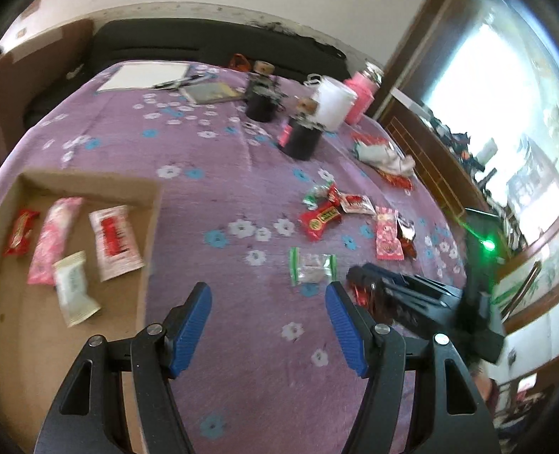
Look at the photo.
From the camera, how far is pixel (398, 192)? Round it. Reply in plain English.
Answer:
Looking through the camera, pixel (398, 192) is about 40cm away.
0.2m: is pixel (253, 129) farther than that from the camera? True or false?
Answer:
true
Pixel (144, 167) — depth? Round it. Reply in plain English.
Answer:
Measured from the camera, pixel (144, 167) is 22cm away.
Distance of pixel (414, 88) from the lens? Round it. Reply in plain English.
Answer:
In this image, the depth of pixel (414, 88) is roughly 104cm.
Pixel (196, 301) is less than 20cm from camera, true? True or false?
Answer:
true
